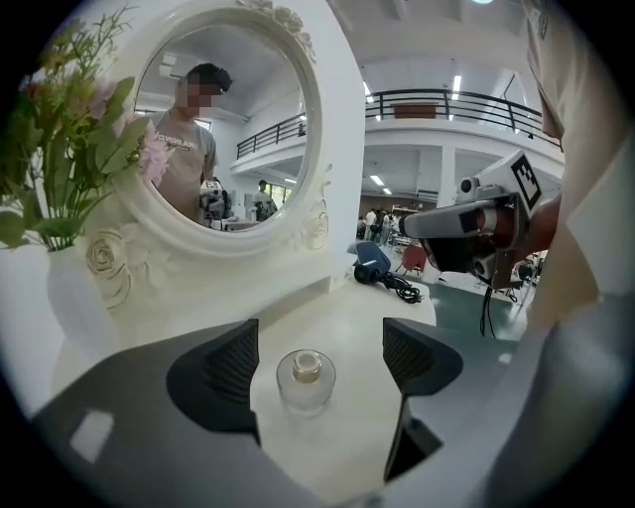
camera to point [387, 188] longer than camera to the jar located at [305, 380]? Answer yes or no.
yes
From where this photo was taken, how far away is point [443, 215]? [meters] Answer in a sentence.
The estimated depth of point [443, 215] from the camera is 0.122 m.
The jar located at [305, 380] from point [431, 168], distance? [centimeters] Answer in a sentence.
A straight line from the jar located at [305, 380] to point [431, 168] would be 424.2 cm long.
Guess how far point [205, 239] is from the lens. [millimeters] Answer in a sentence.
Point [205, 239] has a depth from the camera of 221 mm.
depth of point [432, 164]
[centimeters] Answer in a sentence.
The distance between the lens and point [432, 164] is 255.7 cm.
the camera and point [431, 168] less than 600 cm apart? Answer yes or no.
yes
